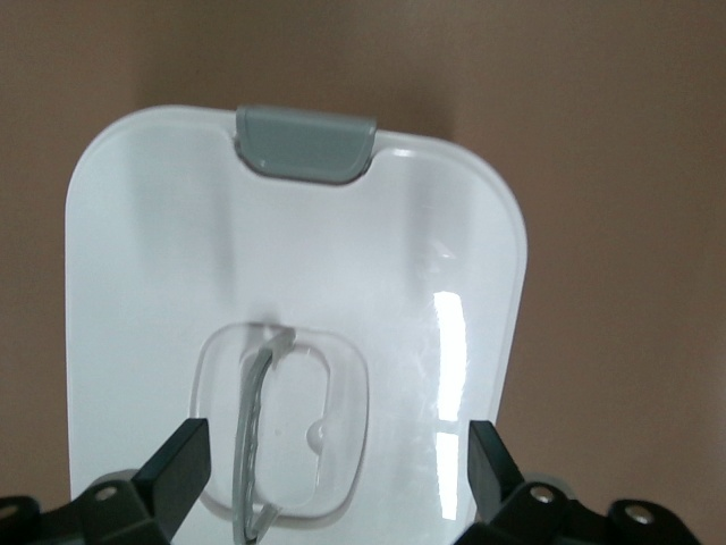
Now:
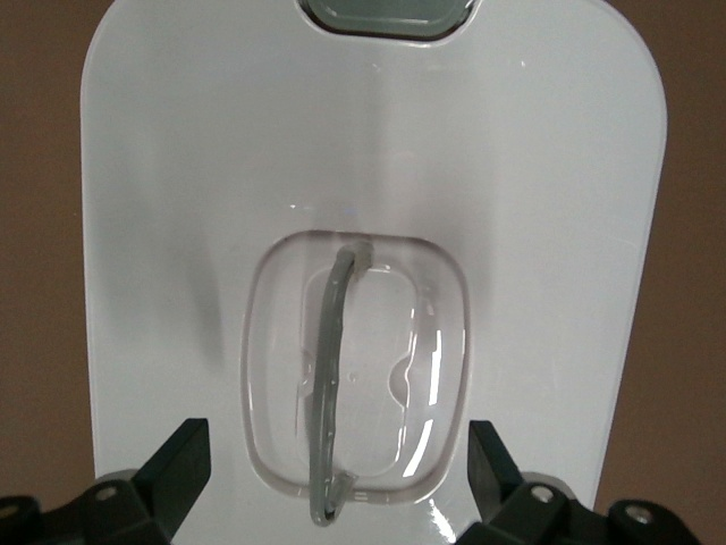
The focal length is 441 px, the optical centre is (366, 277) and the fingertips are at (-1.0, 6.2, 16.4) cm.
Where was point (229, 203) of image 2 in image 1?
[181, 299]
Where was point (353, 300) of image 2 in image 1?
[277, 375]
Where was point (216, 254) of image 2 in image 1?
[170, 337]
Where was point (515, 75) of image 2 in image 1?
[406, 214]
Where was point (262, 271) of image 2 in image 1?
[207, 351]
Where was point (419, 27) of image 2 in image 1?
[330, 175]
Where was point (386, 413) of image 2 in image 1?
[304, 460]
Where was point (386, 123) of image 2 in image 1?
[305, 244]
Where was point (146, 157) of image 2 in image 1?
[117, 263]
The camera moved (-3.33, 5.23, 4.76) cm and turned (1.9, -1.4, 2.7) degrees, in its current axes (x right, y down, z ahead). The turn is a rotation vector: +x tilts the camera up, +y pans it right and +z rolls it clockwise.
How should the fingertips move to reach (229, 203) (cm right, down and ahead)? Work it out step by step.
Match in image 1: (181, 299)
Lens distortion: small
With the camera's turn undone = (181, 299) rotated by (-1.9, 1.4, -2.7) degrees = (195, 322)
Parallax in y = 322 − 203 = 119 px
Pixels from centre = 322 − 277 = 45 px
Depth = (focal length × move down − pixels from centre × move ahead) ÷ parallax = (441 × 5.23 − 45 × 4.76) ÷ 119 = (2306.43 − 214.2) ÷ 119 = 2092.23 ÷ 119 = 17.6 cm
Right of the camera = (x − centre x) × depth ÷ focal length = (229 − 366) × 17.6 ÷ 441 = -5.5 cm
Down from the camera = (y − centre y) × depth ÷ focal length = (203 − 277) × 17.6 ÷ 441 = -3.0 cm
From the fingertips = (right, down, depth) − fingertips = (-5.5, -3.0, 17.6) − (-1.0, 6.2, 16.4) = (-4.5, -9.2, 1.2) cm
Between the fingers? no
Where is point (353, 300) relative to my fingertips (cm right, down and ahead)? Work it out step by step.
Match in image 1: (277, 375)
Lens distortion: small
With the camera's turn undone = (277, 375) rotated by (-1.9, 1.4, -2.7) degrees = (293, 394)
Parallax in y = 394 − 300 = 94 px
Pixels from centre = 394 − 277 = 117 px
Depth = (focal length × move down − pixels from centre × move ahead) ÷ parallax = (441 × 5.23 − 117 × 4.76) ÷ 94 = (2306.43 − 556.92) ÷ 94 = 1749.51 ÷ 94 = 18.6 cm
Right of the camera = (x − centre x) × depth ÷ focal length = (353 − 366) × 18.6 ÷ 441 = -0.5 cm
Down from the camera = (y − centre y) × depth ÷ focal length = (300 − 277) × 18.6 ÷ 441 = 1.0 cm
From the fingertips = (right, down, depth) − fingertips = (-0.5, 1.0, 18.6) − (-1.0, 6.2, 16.4) = (0.5, -5.2, 2.2) cm
Between the fingers? no
